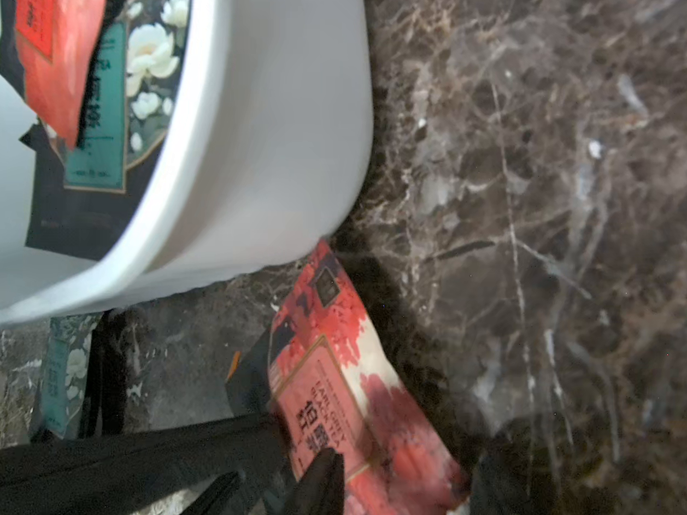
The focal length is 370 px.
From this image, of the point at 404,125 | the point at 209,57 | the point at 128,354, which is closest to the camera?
the point at 209,57

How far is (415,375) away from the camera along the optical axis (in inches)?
4.26

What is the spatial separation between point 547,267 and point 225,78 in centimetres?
7.9

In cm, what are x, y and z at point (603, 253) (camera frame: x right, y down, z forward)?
(6.0, -0.1, 7.7)

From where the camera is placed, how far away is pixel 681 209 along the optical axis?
6.7 centimetres

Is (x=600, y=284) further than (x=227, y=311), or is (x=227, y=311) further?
(x=227, y=311)

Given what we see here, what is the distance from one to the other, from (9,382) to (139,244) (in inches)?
15.84

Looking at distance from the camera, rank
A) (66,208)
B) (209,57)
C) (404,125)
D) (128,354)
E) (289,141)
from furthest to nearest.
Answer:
(128,354) → (66,208) → (404,125) → (289,141) → (209,57)

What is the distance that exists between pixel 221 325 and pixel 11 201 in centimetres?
15.2

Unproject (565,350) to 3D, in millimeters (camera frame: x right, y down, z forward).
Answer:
(53, 21, 81)

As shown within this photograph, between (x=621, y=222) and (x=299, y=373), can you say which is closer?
(x=621, y=222)

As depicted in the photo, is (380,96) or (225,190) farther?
(380,96)

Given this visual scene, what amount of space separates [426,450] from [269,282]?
85mm

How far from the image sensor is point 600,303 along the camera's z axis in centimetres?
7.7

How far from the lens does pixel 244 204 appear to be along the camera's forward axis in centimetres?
8.4

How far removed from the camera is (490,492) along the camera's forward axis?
71 millimetres

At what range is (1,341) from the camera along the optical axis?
400mm

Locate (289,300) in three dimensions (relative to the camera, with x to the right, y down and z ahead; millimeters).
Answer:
(-18, 14, 138)

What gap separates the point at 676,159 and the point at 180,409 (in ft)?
0.693

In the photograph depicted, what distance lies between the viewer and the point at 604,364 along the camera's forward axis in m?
0.076

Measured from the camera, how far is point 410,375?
0.357 feet

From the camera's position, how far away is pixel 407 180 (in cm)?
11.3

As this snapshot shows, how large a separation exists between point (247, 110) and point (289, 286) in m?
0.082
